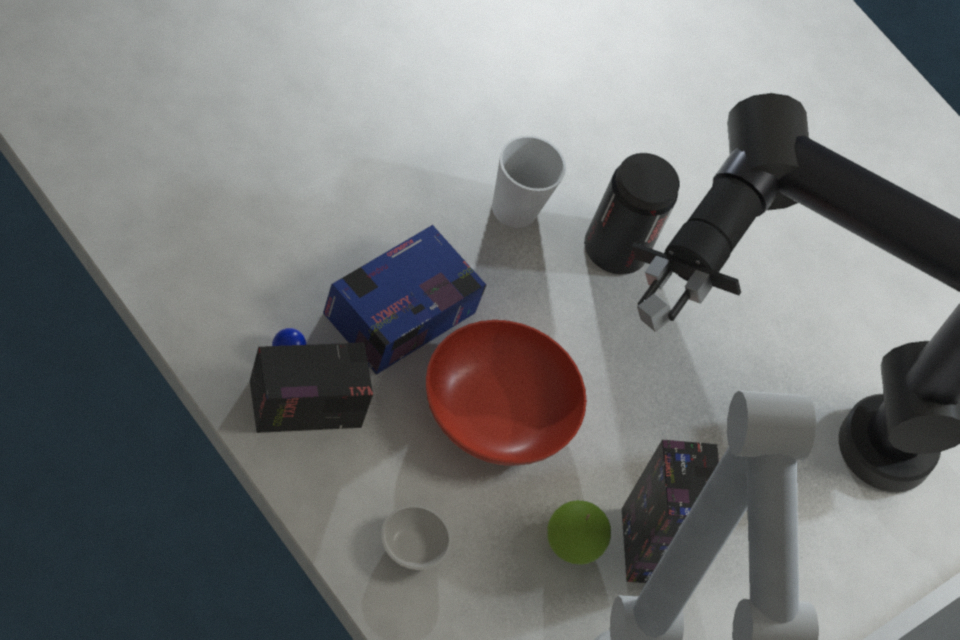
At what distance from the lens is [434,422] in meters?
2.56

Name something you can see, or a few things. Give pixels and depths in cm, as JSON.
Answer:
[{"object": "cube", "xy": [654, 312], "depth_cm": 240.7}, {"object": "box", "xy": [404, 298], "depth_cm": 256.6}]

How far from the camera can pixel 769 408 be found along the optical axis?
1982mm

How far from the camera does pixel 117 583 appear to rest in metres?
3.37

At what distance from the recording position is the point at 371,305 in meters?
2.55

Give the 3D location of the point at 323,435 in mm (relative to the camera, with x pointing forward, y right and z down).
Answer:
(2523, -177, 131)

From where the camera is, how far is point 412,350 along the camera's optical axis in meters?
2.60

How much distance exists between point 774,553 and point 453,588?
1.752ft

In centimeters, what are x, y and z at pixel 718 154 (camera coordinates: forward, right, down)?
(286.6, 30.6, -21.2)

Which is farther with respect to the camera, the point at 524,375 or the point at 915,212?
the point at 524,375

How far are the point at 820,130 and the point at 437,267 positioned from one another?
0.62 meters

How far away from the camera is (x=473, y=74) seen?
2.85 meters

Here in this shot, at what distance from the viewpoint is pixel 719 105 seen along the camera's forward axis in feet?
9.55

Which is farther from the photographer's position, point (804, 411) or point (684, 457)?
point (684, 457)

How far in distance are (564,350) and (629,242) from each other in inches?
6.59

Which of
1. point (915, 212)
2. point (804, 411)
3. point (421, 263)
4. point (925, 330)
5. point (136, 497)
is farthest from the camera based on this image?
point (136, 497)

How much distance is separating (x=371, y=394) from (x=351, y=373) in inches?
1.31

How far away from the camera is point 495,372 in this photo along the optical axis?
2.61 metres
